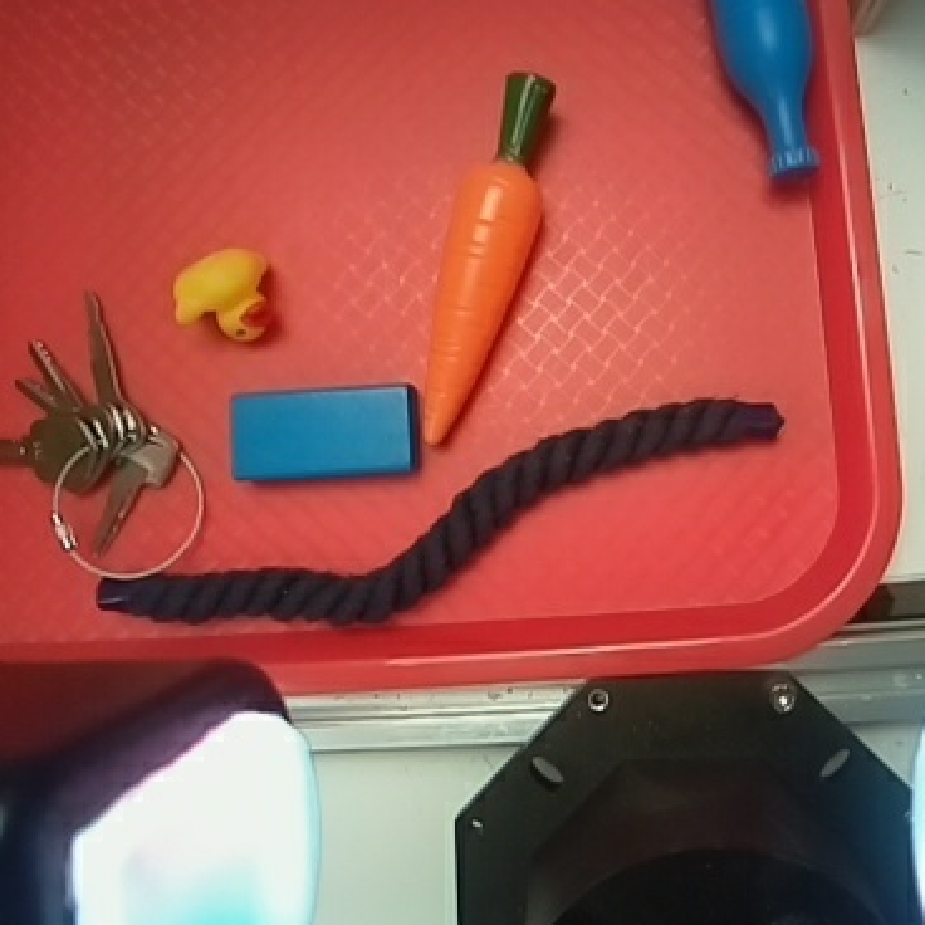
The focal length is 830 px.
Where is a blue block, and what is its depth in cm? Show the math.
Pixel: (325, 428)
Opposite edges: (233, 439), (419, 429)
Size in the image = √((419 - 233)² + (439 - 429)²) = 186 px
Physical size ≈ 6.3 cm
Depth = focal length × physical size / size in the image = 830 × 6.3 / 186 = 28.1 cm
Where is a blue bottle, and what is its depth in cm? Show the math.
Pixel: (760, 8)
Opposite edges: (714, 35), (810, 14)
Size in the image = √((810 - 714)² + (35 - 14)²) = 98 px
Physical size ≈ 3.2 cm
Depth = focal length × physical size / size in the image = 830 × 3.2 / 98 = 27.1 cm
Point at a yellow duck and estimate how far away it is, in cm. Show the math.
Pixel: (222, 295)
Opposite edges: (171, 292), (264, 296)
Size in the image = √((264 - 171)² + (296 - 292)²) = 93 px
Physical size ≈ 3.0 cm
Depth = focal length × physical size / size in the image = 830 × 3.0 / 93 = 26.8 cm
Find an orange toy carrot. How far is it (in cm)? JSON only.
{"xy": [481, 262], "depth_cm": 27.2}
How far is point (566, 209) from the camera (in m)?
0.293
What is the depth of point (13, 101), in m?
0.301
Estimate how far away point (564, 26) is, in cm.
29.9
